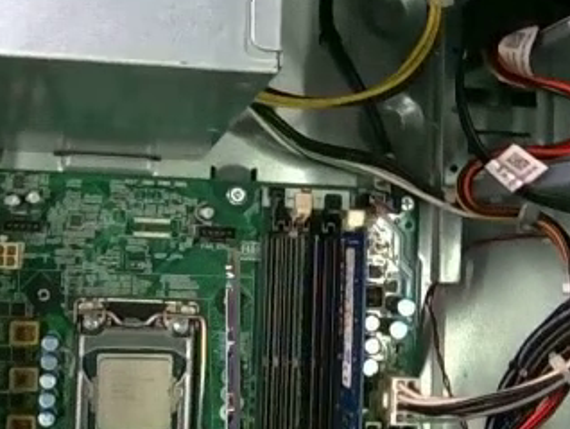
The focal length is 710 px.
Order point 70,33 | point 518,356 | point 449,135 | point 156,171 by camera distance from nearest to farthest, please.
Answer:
point 70,33
point 518,356
point 156,171
point 449,135

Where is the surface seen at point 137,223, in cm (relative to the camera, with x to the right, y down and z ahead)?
(-6.0, 0.4, 28.5)

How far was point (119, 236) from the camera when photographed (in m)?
0.283

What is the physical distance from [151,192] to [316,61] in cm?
9.4

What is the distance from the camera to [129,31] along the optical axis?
5.82 inches

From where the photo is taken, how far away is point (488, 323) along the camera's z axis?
33.4cm

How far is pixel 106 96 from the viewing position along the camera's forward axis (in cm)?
18.0

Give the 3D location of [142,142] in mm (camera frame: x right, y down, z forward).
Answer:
(-52, -26, 257)

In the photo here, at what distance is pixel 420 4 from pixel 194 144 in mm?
135

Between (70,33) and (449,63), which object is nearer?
(70,33)

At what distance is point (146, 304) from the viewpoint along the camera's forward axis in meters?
0.281

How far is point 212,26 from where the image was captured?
0.152 meters

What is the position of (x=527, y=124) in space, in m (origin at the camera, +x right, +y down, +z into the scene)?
(0.106, -0.040, 0.330)

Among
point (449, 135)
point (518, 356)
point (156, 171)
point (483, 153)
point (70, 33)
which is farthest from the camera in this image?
point (449, 135)

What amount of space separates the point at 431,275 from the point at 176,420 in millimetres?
127

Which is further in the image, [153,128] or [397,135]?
[397,135]

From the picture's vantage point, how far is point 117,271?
28.2 cm

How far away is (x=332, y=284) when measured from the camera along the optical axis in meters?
0.295

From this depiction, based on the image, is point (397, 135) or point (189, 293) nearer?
point (189, 293)

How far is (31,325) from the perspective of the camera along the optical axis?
268 millimetres

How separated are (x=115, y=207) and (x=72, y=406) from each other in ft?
0.266

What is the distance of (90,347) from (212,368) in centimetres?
5.0
